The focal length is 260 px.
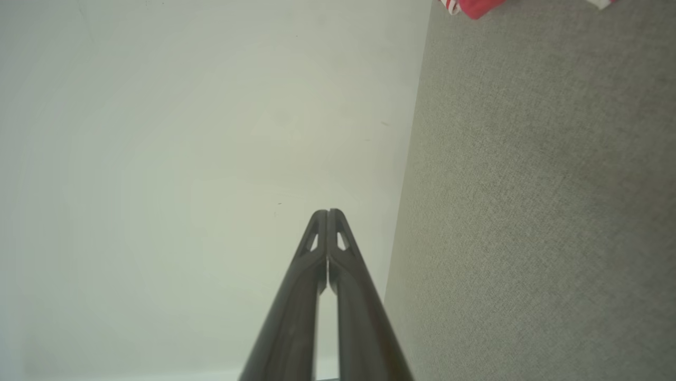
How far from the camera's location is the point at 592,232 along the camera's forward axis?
0.121 meters

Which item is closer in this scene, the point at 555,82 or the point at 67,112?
the point at 555,82

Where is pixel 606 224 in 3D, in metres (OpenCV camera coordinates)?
(0.125, 0.006, 0.115)

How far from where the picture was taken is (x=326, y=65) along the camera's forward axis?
1.515ft

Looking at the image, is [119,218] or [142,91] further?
[119,218]

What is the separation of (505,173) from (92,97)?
65.0cm

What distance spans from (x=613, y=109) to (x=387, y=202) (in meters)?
0.524

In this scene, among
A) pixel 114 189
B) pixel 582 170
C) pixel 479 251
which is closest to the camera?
pixel 582 170

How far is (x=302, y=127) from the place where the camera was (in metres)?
0.524

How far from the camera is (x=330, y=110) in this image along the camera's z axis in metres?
0.507

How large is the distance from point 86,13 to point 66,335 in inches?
31.47

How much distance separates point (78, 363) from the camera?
0.723 m

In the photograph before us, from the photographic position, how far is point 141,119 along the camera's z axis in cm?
48.0

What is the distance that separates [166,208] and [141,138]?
15.8 cm

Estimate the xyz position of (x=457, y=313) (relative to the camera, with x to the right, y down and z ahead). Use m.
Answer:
(0.116, 0.100, 0.250)

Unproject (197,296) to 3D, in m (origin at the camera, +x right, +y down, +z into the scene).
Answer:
(-0.384, 0.234, 0.697)

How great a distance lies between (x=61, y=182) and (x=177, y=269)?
0.302 m

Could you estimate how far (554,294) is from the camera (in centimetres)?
14.4

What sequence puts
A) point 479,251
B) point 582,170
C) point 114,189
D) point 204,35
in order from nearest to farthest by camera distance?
point 582,170
point 479,251
point 204,35
point 114,189

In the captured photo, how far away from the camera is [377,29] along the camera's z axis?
43.3cm

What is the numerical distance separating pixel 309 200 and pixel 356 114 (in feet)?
0.734

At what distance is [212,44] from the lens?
0.439 m

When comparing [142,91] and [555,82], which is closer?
[555,82]
